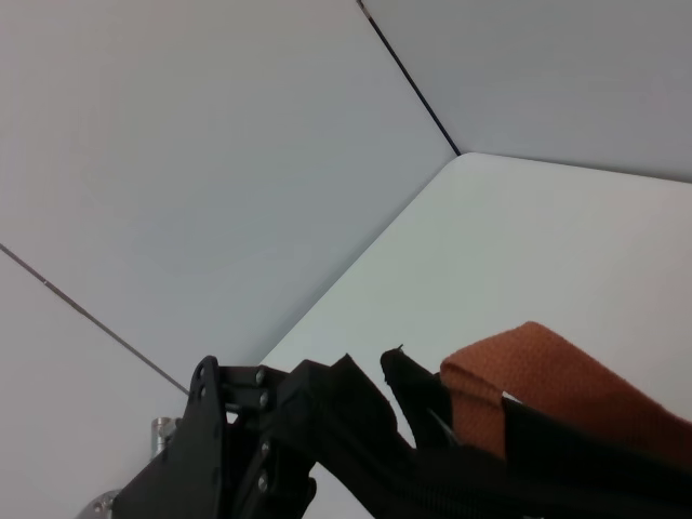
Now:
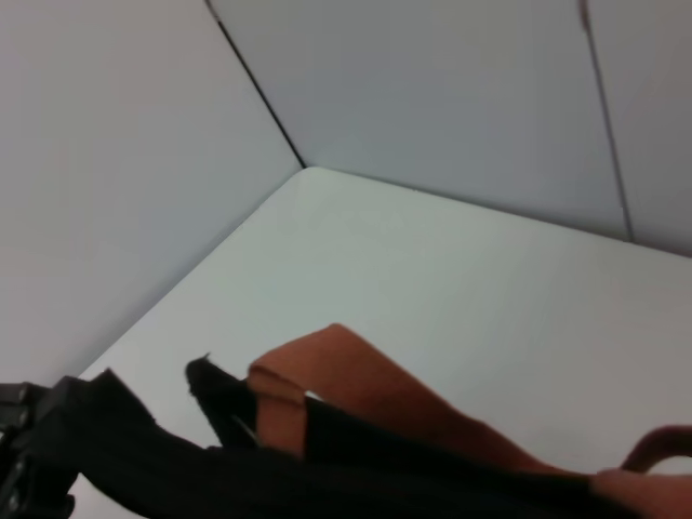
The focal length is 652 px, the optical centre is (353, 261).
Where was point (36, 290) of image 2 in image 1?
[216, 287]
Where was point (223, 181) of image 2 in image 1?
[379, 174]
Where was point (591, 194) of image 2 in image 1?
out of view
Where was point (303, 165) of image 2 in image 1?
[457, 152]
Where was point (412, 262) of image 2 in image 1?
[585, 242]
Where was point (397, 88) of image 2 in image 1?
[560, 58]
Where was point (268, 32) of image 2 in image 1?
[420, 20]
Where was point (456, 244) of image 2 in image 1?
[635, 221]
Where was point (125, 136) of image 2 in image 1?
[288, 138]
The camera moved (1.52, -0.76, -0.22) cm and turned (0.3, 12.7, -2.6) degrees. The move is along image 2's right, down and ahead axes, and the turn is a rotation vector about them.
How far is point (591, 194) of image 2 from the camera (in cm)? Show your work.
Match in image 1: out of view, so can't triangulate
Depth by eye: about 47.6 cm
